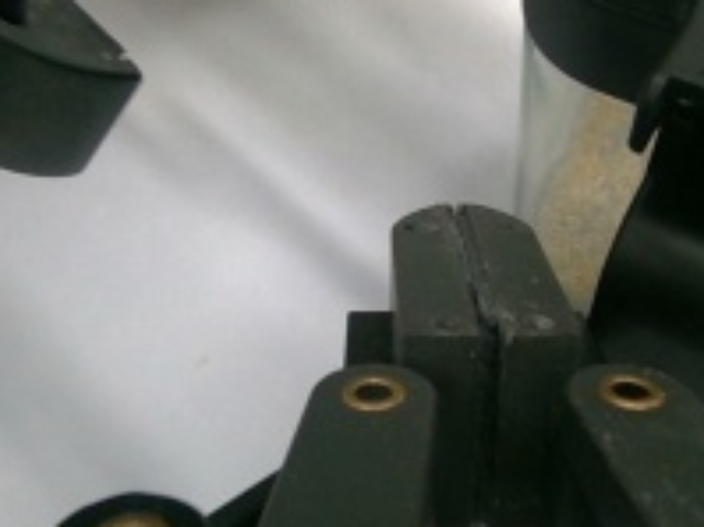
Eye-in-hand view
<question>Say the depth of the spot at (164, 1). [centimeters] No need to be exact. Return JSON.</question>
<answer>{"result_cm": 21}</answer>
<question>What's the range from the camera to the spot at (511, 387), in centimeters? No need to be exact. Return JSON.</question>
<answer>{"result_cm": 7}</answer>
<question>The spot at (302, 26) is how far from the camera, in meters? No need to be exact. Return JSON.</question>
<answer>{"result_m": 0.20}</answer>
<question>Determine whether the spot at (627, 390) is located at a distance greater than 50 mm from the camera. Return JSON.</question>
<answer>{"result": true}</answer>
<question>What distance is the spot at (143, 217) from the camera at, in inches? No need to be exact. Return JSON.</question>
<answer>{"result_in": 7}</answer>
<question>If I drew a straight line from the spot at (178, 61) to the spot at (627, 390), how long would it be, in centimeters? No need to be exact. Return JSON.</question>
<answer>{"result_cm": 17}</answer>
